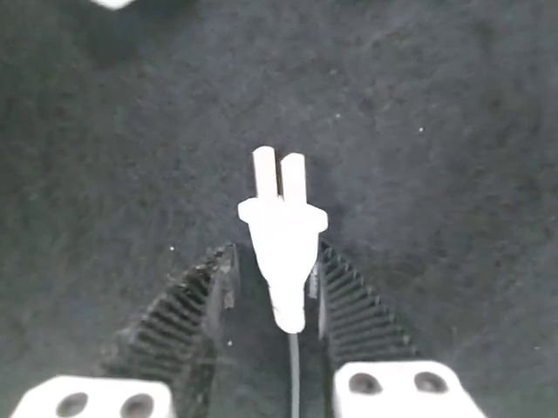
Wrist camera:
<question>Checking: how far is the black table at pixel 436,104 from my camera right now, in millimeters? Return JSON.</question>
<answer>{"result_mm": 108}</answer>
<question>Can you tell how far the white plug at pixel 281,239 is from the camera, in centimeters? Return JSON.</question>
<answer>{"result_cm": 10}</answer>
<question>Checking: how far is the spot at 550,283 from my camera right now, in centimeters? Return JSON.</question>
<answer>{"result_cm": 13}</answer>
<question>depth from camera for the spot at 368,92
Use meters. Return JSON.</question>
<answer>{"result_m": 0.10}</answer>
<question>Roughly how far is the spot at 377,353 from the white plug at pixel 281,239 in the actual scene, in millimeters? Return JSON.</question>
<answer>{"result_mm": 35}</answer>
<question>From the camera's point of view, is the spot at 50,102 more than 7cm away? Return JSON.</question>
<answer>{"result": true}</answer>
